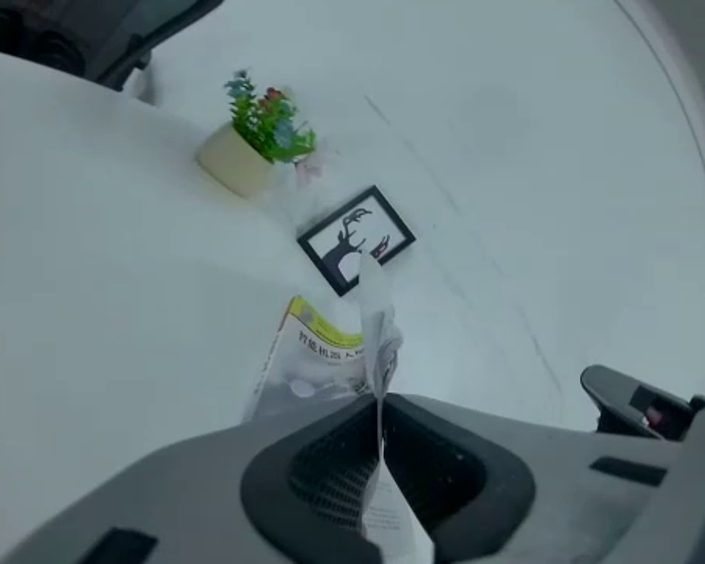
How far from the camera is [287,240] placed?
1.523ft

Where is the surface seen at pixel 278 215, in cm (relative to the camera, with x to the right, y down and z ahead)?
(-16.0, -14.1, 49.0)

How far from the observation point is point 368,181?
1.623 feet

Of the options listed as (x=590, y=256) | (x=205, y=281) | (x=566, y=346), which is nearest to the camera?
(x=205, y=281)

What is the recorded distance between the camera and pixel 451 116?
1.419 ft

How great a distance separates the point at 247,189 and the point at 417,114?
391 millimetres

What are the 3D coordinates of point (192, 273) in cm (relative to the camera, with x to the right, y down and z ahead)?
(-21.2, -1.1, 28.6)

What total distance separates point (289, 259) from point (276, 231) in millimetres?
60

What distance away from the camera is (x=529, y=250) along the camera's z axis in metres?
0.472

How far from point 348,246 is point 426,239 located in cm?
17.6

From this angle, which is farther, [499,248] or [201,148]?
[499,248]

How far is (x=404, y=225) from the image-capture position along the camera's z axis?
48.7 cm

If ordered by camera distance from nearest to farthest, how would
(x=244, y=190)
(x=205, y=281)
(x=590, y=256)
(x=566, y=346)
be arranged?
(x=205, y=281) < (x=244, y=190) < (x=590, y=256) < (x=566, y=346)

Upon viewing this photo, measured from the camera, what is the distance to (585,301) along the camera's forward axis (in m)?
0.471

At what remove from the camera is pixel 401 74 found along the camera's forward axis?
1.397 feet

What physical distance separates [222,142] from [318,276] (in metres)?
0.298

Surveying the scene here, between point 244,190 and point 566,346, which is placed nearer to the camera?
point 244,190

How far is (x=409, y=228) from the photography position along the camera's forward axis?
50.5cm

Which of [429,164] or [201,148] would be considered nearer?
[201,148]

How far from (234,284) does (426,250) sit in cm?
39.1

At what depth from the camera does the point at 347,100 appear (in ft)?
1.507

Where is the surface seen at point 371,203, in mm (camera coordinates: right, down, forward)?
(40, -168, 486)
